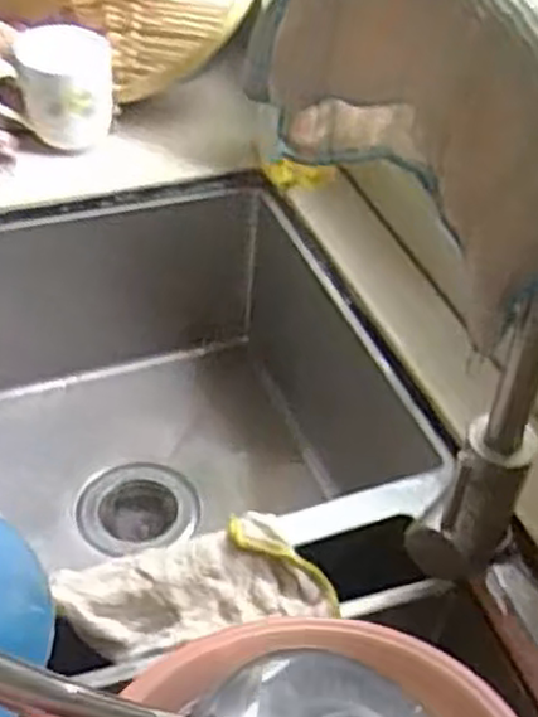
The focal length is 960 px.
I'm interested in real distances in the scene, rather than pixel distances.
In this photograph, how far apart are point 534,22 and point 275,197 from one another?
1.489 ft

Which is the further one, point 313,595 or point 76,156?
point 76,156

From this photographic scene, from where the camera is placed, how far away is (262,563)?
608 mm

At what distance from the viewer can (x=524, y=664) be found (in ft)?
1.869

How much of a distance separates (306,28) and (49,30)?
447mm

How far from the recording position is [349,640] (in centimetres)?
48.9

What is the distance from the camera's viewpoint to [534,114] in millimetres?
430

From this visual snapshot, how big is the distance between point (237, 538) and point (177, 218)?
0.360m

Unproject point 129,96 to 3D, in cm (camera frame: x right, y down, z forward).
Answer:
(-12.5, -23.6, 90.9)

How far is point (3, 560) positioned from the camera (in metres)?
0.566

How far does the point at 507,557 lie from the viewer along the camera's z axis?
0.617 meters

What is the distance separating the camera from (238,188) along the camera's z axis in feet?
2.882

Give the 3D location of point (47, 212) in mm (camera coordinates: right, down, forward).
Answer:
(-187, -122, 844)

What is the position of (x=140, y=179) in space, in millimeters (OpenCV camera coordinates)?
(-112, -155, 874)

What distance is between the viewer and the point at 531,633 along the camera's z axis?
0.584m

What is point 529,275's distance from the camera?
0.478 meters

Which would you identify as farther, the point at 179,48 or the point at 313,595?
the point at 179,48

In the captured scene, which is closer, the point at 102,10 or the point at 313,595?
the point at 313,595

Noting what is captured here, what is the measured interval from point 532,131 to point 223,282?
1.634ft

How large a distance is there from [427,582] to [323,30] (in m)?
0.333

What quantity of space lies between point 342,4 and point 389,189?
332 millimetres
